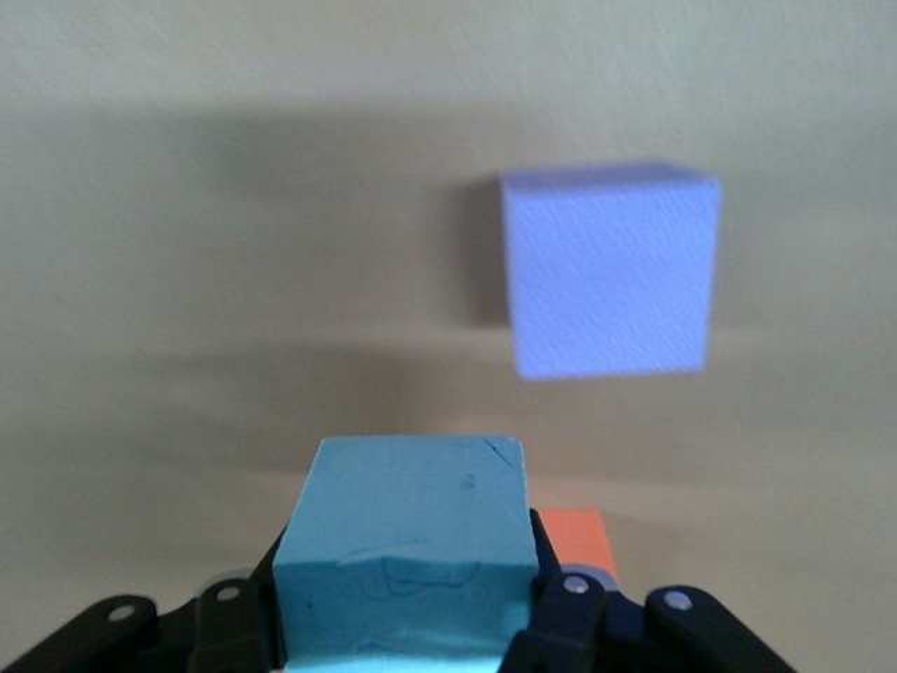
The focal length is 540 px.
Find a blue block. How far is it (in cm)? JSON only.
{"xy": [611, 244], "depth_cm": 15.6}
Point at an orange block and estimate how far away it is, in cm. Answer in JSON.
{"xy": [578, 533], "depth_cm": 27.5}
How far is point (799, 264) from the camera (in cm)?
22.1
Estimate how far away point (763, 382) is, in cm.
24.5
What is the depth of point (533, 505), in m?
0.282
